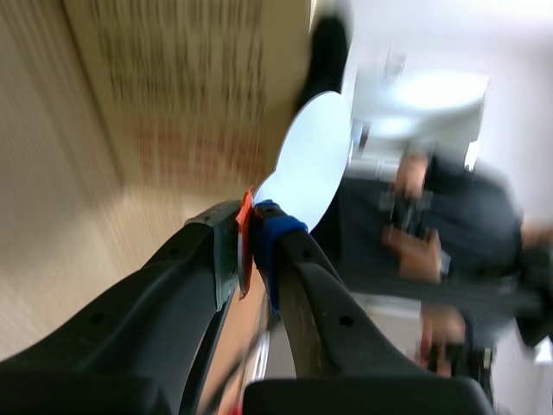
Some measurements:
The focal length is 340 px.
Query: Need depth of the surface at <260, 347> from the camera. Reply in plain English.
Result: It's roughly 70.7 cm from the lens.
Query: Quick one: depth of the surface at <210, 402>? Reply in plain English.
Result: Estimated at 42.7 cm.
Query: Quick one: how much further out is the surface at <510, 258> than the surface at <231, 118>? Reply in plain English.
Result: That's about 80.2 cm.
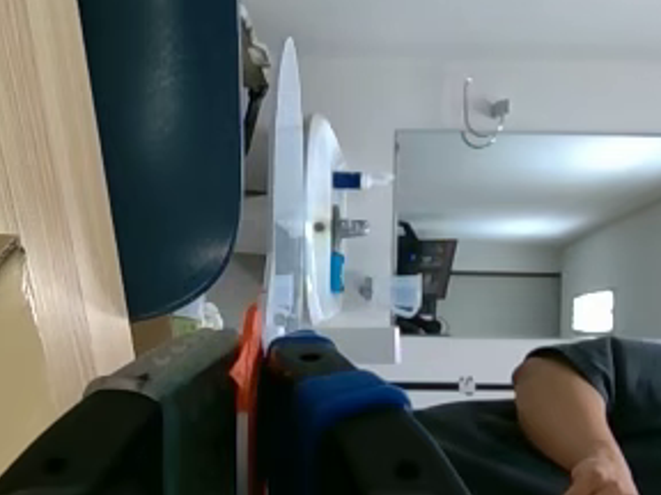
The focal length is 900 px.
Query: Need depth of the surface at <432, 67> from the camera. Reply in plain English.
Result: It's roughly 294.5 cm from the lens.
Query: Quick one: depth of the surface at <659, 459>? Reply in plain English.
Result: Estimated at 106.5 cm.
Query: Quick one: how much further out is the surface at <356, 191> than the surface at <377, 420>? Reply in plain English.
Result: That's about 280.9 cm.
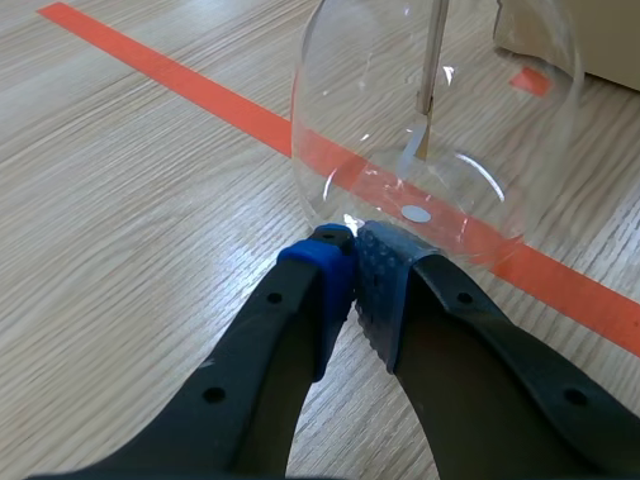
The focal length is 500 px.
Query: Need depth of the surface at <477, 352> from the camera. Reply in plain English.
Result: It's roughly 9.5 cm from the lens.
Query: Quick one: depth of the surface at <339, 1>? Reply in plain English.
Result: Estimated at 13.9 cm.
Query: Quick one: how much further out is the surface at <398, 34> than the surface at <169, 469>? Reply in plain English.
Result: That's about 7.1 cm.
